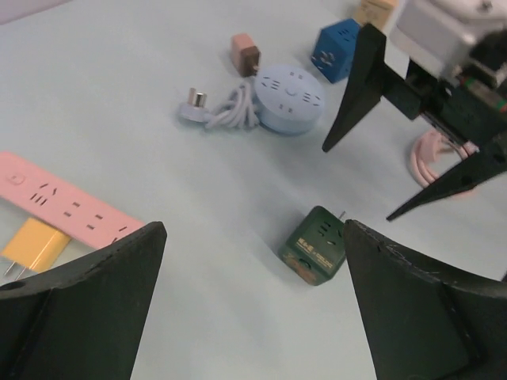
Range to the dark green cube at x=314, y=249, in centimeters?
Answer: That's 29.6 centimeters.
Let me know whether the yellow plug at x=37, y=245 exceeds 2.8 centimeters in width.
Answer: yes
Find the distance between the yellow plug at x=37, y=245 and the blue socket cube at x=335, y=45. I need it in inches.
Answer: Around 17.0 inches, point to point.
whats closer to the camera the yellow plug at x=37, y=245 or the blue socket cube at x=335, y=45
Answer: It's the yellow plug.
